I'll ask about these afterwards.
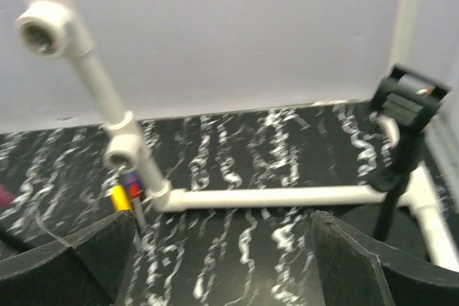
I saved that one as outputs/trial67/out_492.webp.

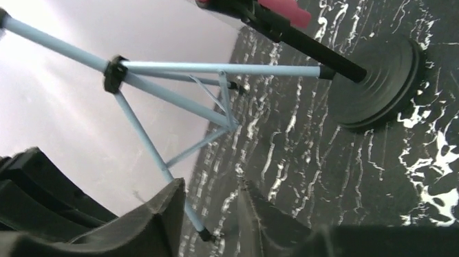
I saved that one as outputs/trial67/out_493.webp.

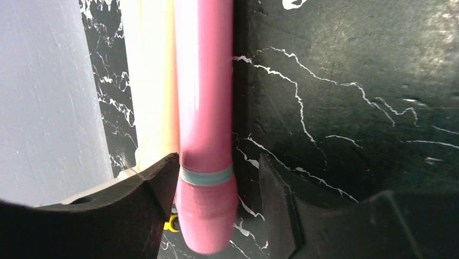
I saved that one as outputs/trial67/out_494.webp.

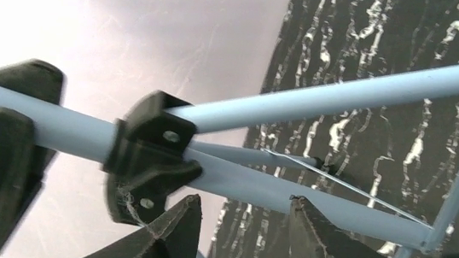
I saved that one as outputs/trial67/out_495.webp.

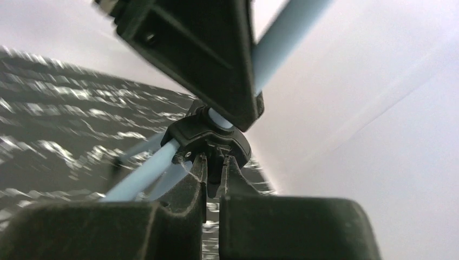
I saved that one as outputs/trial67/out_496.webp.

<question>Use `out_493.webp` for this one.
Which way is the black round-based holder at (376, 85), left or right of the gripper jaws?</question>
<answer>Right for the black round-based holder at (376, 85).</answer>
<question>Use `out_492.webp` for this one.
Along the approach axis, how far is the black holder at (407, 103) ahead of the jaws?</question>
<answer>Estimated 114 millimeters.</answer>
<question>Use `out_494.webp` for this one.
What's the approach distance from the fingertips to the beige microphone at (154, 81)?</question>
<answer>That'd be 48 millimeters.</answer>
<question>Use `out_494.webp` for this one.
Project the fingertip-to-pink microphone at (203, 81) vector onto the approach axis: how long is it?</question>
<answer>Roughly 27 millimeters ahead of the tips.</answer>
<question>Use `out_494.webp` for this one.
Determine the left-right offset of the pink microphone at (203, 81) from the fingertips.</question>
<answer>For the pink microphone at (203, 81): 7 millimeters left.</answer>
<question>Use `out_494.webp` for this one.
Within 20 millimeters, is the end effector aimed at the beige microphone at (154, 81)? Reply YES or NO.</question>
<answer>NO</answer>
